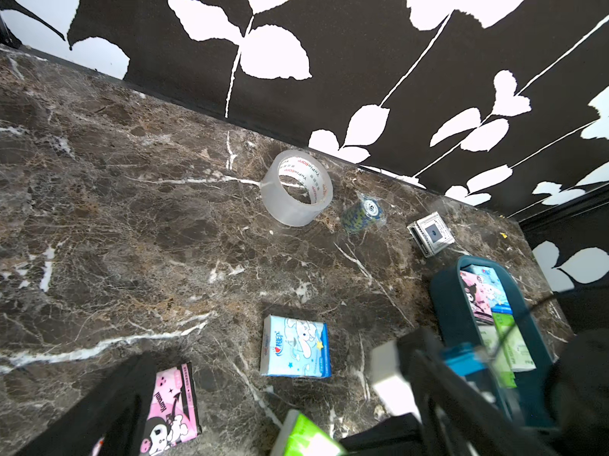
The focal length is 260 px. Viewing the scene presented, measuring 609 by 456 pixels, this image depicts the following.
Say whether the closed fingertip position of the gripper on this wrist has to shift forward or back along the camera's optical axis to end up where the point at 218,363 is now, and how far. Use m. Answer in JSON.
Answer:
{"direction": "forward", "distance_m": 0.160}

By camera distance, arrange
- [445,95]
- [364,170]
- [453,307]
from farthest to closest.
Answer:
1. [364,170]
2. [445,95]
3. [453,307]

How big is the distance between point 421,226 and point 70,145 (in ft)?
1.777

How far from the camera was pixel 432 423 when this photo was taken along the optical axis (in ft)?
0.297

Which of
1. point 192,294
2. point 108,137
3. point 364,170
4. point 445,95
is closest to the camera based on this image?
point 192,294

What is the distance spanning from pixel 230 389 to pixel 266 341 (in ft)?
0.174

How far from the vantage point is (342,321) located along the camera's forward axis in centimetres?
34.9

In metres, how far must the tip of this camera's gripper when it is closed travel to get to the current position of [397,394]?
0.106

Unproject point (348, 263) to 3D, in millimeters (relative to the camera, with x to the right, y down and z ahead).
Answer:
(65, 51, 398)

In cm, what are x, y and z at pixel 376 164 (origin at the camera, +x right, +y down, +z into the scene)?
(15.6, -13.1, 57.1)

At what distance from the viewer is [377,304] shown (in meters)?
0.392

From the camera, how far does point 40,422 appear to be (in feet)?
0.594

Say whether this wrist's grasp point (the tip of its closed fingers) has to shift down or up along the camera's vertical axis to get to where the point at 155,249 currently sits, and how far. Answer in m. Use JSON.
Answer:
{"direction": "up", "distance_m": 0.026}

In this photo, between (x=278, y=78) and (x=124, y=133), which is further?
(x=278, y=78)

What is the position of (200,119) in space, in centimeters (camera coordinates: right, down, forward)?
(-15.9, -15.5, 37.4)

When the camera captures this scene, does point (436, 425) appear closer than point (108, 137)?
Yes

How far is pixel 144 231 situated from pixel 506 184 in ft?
2.564

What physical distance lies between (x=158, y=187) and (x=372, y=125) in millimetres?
375

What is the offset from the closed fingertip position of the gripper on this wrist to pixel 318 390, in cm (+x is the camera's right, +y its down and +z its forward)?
(2.1, 12.4, 20.0)

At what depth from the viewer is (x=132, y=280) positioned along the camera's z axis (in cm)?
24.7

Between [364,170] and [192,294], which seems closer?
[192,294]

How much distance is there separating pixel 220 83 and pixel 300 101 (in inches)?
5.07

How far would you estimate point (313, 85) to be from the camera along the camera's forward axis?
15.76 inches

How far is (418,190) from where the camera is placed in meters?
0.590

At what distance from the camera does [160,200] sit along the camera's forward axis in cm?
29.5

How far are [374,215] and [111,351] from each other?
35.0cm

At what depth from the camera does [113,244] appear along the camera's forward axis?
251 millimetres
